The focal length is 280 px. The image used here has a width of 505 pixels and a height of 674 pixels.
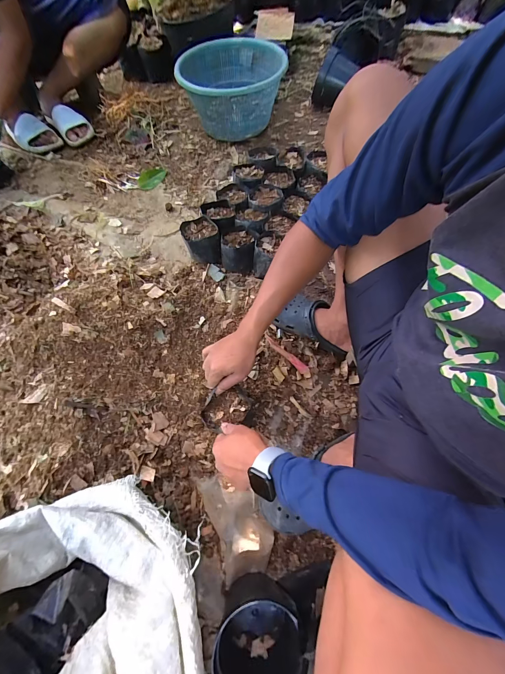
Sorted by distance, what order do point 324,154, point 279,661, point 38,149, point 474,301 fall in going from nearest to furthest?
point 474,301, point 279,661, point 324,154, point 38,149

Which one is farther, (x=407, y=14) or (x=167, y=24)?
(x=407, y=14)

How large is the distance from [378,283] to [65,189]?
106.2 cm

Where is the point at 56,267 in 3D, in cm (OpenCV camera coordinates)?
(-56.9, -20.3, 78.5)

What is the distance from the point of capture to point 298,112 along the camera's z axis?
3.753ft

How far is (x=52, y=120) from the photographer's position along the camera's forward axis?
1050mm

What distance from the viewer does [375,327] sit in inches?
18.74

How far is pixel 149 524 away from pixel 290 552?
0.309 m

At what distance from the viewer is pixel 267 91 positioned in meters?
0.936

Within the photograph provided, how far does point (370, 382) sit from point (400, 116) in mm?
345

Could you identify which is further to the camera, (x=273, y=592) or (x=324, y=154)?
(x=324, y=154)

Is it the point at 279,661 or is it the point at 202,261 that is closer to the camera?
the point at 279,661

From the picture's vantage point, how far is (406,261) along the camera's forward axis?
44.0 cm

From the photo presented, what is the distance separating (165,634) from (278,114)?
1.542 metres

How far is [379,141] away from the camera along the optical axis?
0.313 metres

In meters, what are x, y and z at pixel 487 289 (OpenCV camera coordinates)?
(0.201, -0.041, 0.243)

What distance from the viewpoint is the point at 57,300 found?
0.621 metres

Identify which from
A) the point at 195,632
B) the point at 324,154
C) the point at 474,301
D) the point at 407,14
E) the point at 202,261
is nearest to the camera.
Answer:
the point at 474,301

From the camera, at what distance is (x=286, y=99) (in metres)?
1.214

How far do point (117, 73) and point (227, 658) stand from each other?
201.6 centimetres

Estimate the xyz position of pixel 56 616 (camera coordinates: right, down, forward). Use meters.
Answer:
(-0.274, 0.389, 0.394)

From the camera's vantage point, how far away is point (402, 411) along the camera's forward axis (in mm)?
406

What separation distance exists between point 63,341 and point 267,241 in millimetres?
541
